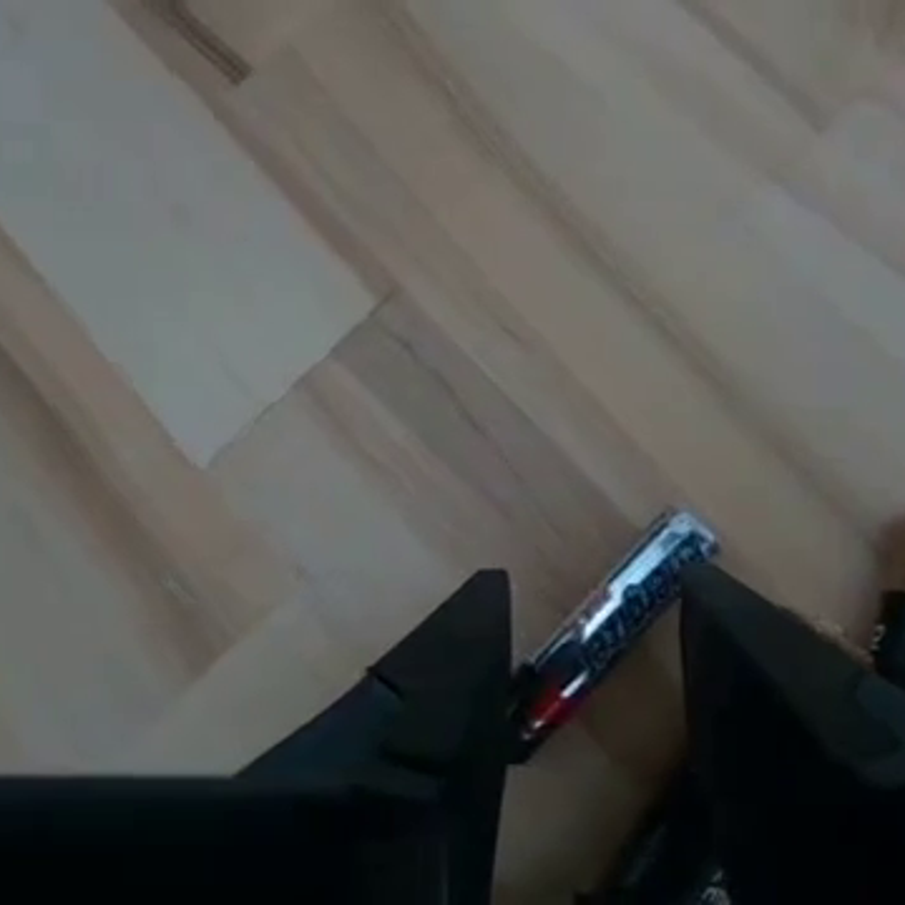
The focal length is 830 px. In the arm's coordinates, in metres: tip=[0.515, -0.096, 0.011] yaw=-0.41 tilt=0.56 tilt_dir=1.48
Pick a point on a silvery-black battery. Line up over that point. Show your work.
Silvery-black battery: at (619, 612)
Where the gripper would land: (587, 597)
Offset right in the picture ~ 0.005 m
Offset up in the picture ~ -0.002 m
Picture right, in the arm's axes = (cos(yaw), sin(yaw)) = (cos(-0.41), sin(-0.41)) = (0.917, -0.399)
Picture up, in the arm's axes = (-sin(yaw), cos(yaw)) = (0.399, 0.917)
Move = offset right * picture right + offset up * picture up = 0.005 * (0.917, -0.399) + (-0.002) * (0.399, 0.917) = (0.004, -0.004) m
Target = tip + move = (0.515, -0.096) + (0.004, -0.004) = (0.519, -0.100) m
Distance to move = sqrt(0.004**2 + (-0.004)**2) = 0.006 m
Already lined up (within 0.02 m)? 0.006 < 0.02, so yes
